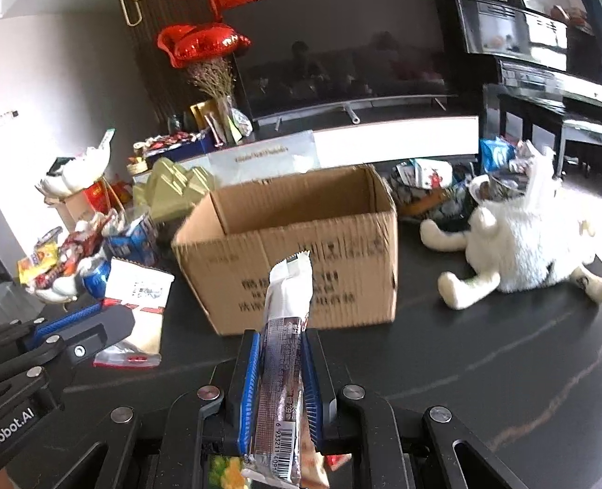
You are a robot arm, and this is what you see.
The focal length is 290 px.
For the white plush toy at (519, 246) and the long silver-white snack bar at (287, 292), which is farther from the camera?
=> The white plush toy
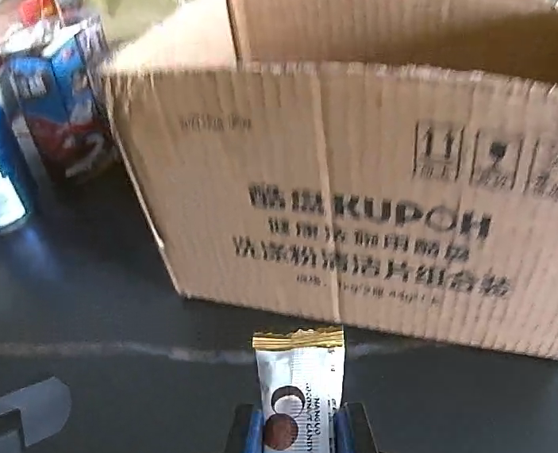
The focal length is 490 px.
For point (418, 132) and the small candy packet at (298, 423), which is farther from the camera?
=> Point (418, 132)
